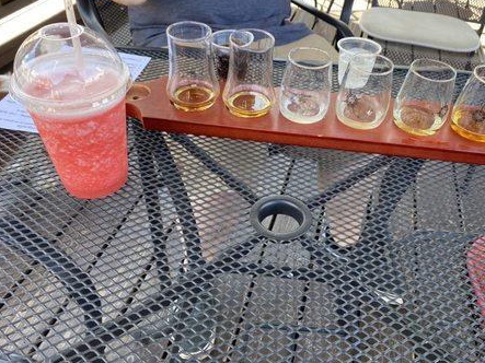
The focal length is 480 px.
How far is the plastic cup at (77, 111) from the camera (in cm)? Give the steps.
Opposite edges: (38, 29), (125, 183)
Actual size ≈ 22.9 cm
Apparent size = √((125 − 38)² + (183 − 29)²) = 177 px
Depth = focal length × actual size ÷ apparent size = 480 × 22.9 ÷ 177 = 62.1 cm
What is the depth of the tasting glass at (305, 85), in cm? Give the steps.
Opposite edges: (305, 47), (305, 124)
Actual size ≈ 12.9 cm
Apparent size = 124 − 47 = 77 px
Depth = focal length × actual size ÷ apparent size = 480 × 12.9 ÷ 77 = 80.4 cm
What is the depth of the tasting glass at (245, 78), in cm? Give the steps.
Opposite edges: (249, 28), (249, 117)
Actual size ≈ 14.9 cm
Apparent size = 117 − 28 = 89 px
Depth = focal length × actual size ÷ apparent size = 480 × 14.9 ÷ 89 = 80.4 cm
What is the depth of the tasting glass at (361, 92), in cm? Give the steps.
Opposite edges: (357, 55), (357, 129)
Actual size ≈ 12.2 cm
Apparent size = 129 − 55 = 74 px
Depth = focal length × actual size ÷ apparent size = 480 × 12.2 ÷ 74 = 79.1 cm
